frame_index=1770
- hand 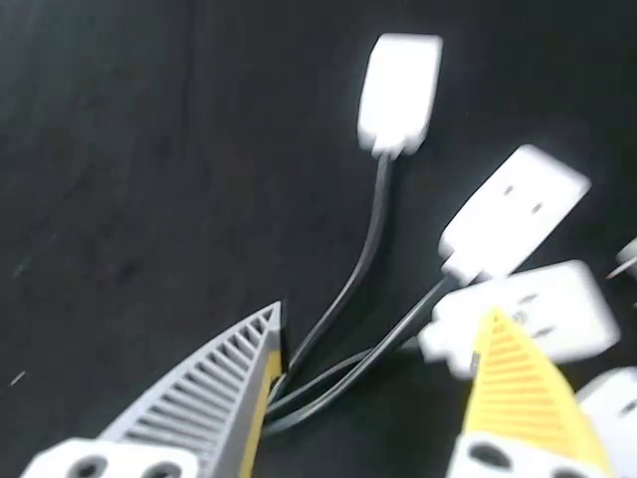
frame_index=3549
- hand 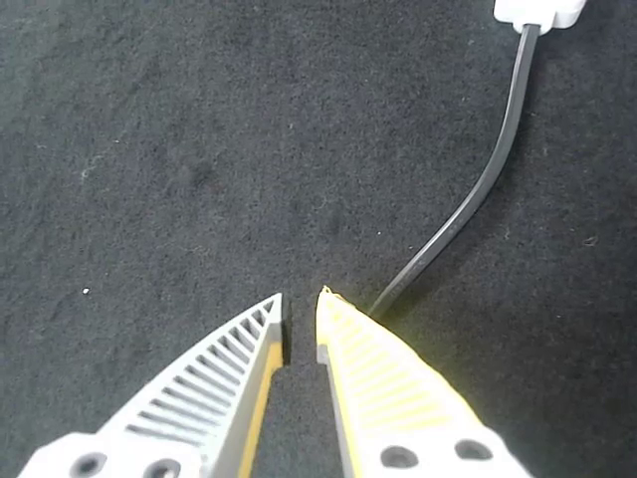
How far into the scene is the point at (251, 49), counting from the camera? 19.2 centimeters
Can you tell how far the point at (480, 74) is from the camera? 16.5 centimeters
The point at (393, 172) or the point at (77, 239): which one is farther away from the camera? The point at (77, 239)
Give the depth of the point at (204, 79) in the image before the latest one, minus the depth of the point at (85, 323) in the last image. 6.7 centimeters
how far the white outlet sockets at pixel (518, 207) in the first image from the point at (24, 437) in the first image 21.7 centimeters
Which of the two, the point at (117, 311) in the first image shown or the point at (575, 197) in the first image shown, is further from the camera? The point at (117, 311) in the first image shown
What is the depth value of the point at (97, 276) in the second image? 18.3 centimeters
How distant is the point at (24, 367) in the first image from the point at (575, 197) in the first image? 23.5 centimeters
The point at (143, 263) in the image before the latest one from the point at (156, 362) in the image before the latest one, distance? 4.6 centimeters
